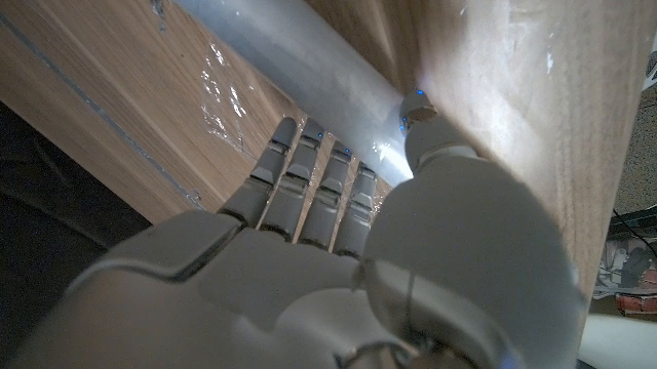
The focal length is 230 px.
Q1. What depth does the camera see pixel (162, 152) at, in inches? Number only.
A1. 12.1

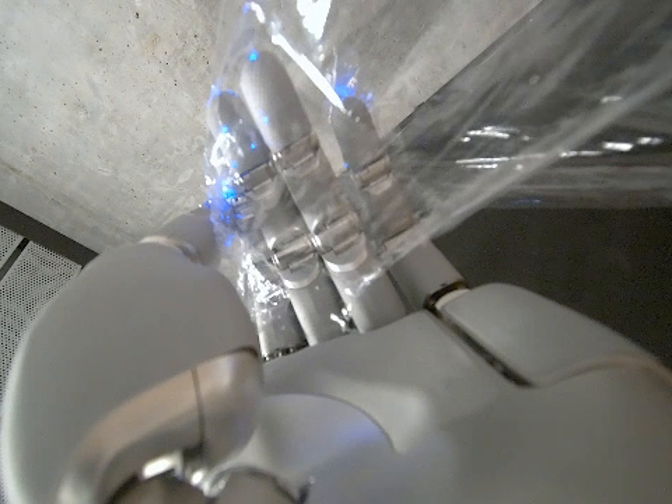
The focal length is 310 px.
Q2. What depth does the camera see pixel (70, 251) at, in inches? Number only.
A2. 40.5

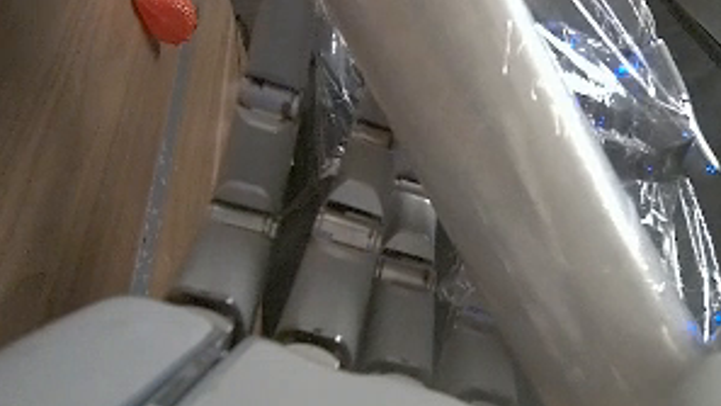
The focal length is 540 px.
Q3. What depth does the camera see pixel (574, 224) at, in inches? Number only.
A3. 3.6

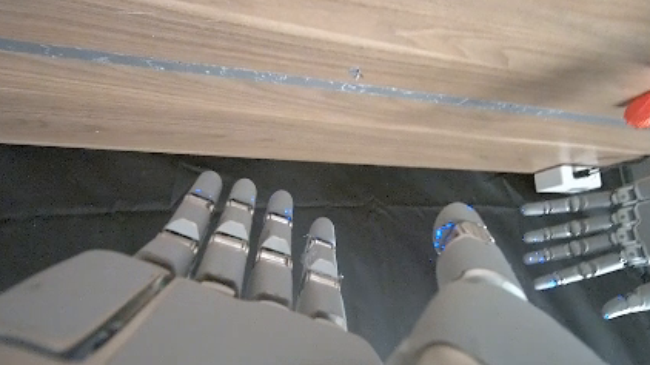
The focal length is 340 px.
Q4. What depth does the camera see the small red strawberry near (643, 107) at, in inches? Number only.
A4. 20.6

